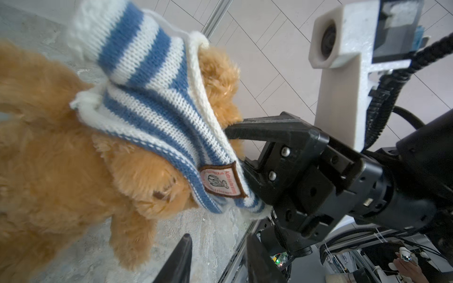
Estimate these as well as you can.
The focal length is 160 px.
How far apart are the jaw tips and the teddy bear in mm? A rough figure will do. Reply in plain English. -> 101mm in a straight line.
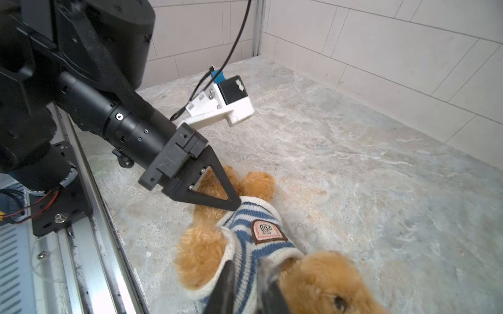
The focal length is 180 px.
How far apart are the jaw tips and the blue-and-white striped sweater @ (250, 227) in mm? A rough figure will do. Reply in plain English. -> 88mm in a straight line.
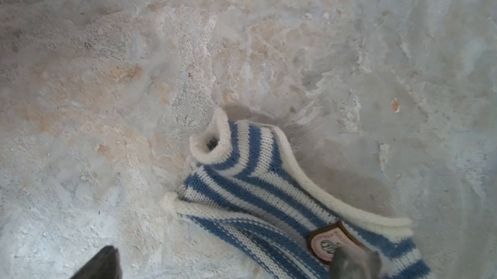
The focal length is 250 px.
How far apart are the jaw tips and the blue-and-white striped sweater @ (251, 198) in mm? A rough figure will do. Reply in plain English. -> 88mm in a straight line.
